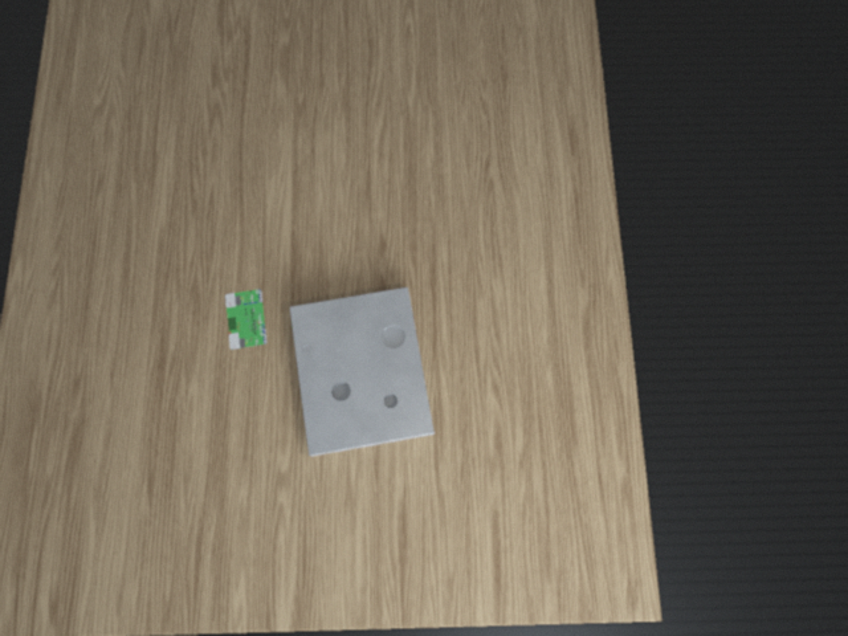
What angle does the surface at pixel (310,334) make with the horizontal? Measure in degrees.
0
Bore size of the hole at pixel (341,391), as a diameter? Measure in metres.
0.03
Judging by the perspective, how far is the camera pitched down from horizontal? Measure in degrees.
76
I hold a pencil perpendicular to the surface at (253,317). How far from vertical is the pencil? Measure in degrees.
0
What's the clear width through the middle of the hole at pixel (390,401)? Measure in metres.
0.02
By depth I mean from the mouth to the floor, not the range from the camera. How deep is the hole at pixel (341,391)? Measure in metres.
0.02
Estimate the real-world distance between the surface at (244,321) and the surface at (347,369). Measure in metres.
0.18
